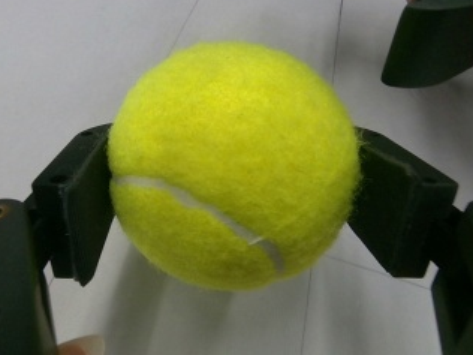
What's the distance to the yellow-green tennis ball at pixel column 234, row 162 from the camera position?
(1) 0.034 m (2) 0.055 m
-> (2) 0.055 m
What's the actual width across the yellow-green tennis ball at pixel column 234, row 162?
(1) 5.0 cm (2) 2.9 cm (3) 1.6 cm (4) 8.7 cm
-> (1) 5.0 cm
